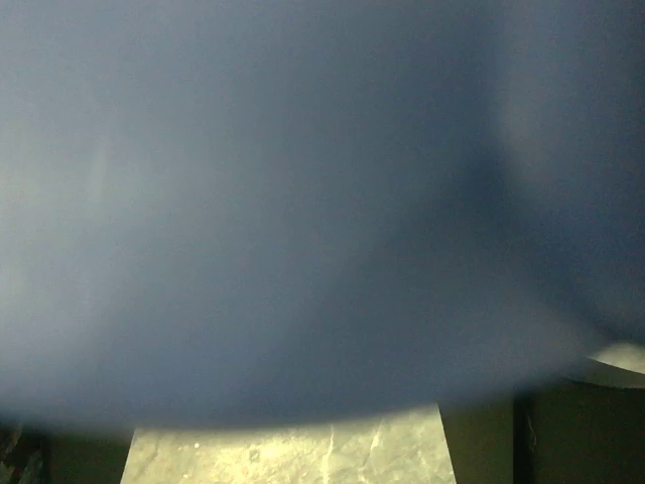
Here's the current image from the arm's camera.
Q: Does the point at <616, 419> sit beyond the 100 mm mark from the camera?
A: Nope.
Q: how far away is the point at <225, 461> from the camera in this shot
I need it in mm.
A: Approximately 306 mm.
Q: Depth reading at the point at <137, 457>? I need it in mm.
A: Approximately 308 mm.
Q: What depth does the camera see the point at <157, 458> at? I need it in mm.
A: Approximately 307 mm.
